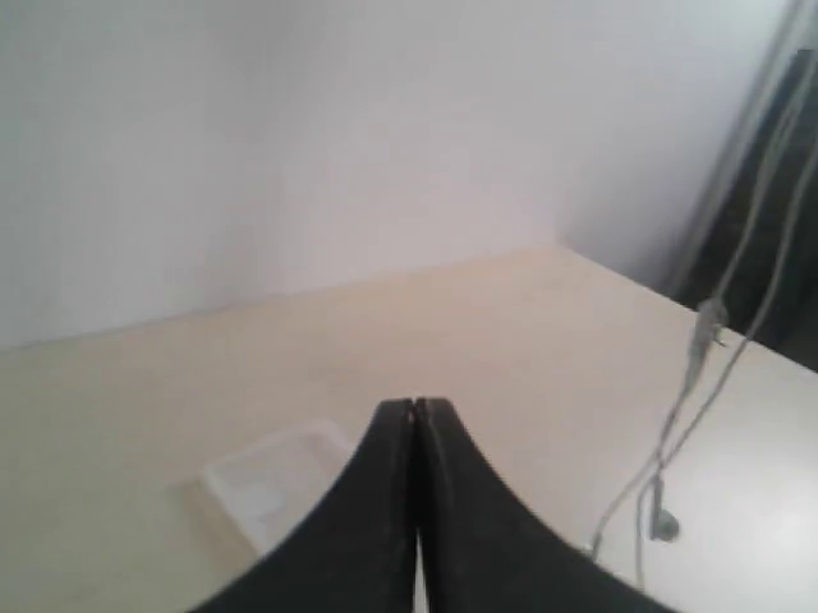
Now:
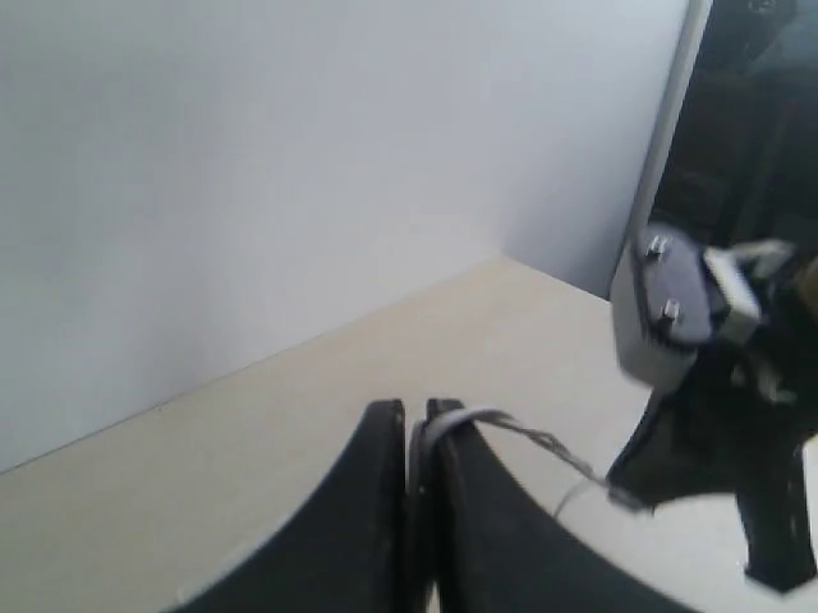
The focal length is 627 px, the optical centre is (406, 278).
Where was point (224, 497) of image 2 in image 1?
[247, 403]
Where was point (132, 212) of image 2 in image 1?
[192, 101]
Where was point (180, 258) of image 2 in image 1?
[230, 163]
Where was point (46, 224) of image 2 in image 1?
[109, 91]
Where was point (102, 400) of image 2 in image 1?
[132, 298]
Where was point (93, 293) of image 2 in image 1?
[142, 178]
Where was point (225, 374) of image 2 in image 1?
[254, 302]
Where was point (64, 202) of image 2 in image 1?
[129, 72]
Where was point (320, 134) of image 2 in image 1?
[380, 66]
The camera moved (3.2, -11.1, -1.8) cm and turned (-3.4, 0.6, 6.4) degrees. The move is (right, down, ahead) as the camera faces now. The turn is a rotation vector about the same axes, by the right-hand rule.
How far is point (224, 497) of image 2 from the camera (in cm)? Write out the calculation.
Same point in image 1: (247, 403)
Lens distortion: small
Without the rotation = (247, 403) rotated by (3.4, -0.6, -6.4) degrees = (255, 382)
Parallax in y = 382 − 497 = -115 px
Pixels from centre = 382 − 278 = 104 px
Depth = (focal length × move down − pixels from centre × move ahead) / parallax = (627 × (-11.1) − 104 × (-1.8)) / (-115) = (-6959.7 − (-187.2)) / (-115) = -6772.5 / (-115) = 58.9 cm
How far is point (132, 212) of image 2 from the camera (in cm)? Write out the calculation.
Same point in image 1: (192, 101)
Lens distortion: small
Without the rotation = (192, 101) rotated by (3.4, -0.6, -6.4) degrees = (160, 86)
Parallax in y = 86 − 212 = -126 px
Pixels from centre = 86 − 278 = -192 px
Depth = (focal length × move down − pixels from centre × move ahead) / parallax = (627 × (-11.1) − (-192) × (-1.8)) / (-126) = (-6959.7 − 345.6) / (-126) = -7305.3 / (-126) = 58.0 cm
